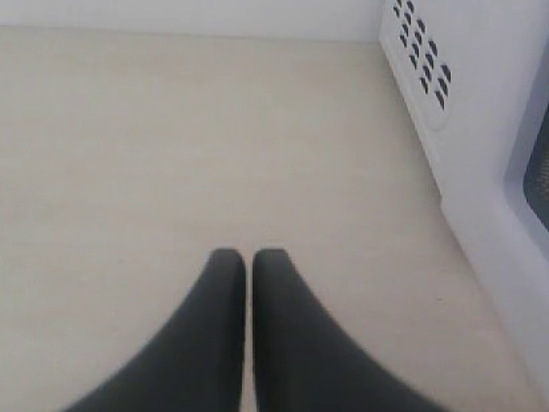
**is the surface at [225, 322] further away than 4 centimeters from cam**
yep

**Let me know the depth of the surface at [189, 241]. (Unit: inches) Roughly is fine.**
It's about 16 inches away.

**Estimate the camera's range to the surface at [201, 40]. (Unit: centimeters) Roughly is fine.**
65 centimeters, roughly.

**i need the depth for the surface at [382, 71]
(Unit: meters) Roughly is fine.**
Maybe 0.62 meters.

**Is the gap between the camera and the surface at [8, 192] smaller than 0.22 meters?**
nope

